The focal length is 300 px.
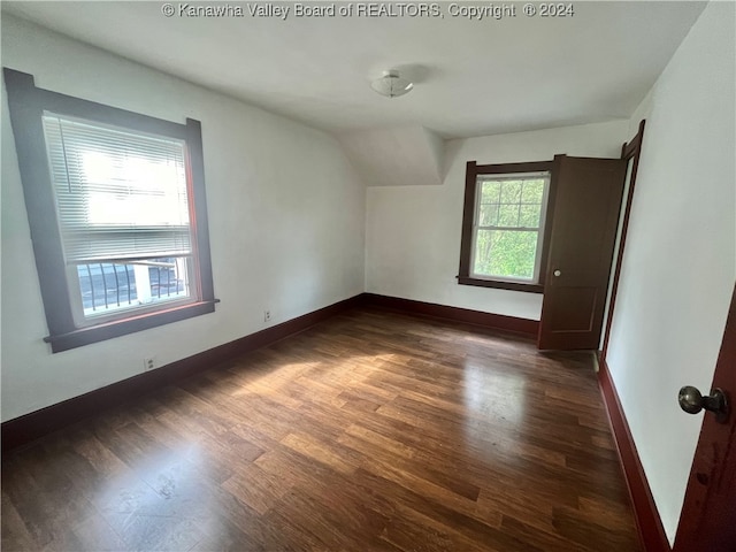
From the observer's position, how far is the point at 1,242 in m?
1.65

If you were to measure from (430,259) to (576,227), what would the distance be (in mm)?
1774

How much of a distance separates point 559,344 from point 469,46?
2.94 meters

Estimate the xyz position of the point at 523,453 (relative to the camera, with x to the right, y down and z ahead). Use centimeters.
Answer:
(94, 108, 184)

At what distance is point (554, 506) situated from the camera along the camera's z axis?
1.50 m

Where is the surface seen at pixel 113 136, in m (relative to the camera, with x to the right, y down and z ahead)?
(-1.72, -0.94, 2.05)

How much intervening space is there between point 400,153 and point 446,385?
270cm

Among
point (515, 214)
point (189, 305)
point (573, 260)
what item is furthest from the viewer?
point (515, 214)

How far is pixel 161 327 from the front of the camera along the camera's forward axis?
2408 mm

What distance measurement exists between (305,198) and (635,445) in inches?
136

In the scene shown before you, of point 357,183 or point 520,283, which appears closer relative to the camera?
point 520,283

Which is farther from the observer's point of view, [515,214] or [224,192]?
[515,214]

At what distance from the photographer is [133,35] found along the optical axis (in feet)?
5.71

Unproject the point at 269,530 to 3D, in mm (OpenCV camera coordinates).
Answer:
(-442, 1145, 1366)

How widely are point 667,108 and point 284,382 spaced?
10.7 ft

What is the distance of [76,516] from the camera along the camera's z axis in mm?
1407

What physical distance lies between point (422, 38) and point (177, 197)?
2087mm

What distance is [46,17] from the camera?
63.4 inches

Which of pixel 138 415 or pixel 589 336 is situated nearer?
pixel 138 415

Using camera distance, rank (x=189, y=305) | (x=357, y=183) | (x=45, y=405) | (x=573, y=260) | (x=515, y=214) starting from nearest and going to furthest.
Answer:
(x=45, y=405) < (x=189, y=305) < (x=573, y=260) < (x=515, y=214) < (x=357, y=183)

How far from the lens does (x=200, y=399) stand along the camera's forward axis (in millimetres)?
2320

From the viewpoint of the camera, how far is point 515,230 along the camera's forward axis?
3689mm

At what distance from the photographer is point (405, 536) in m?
1.35
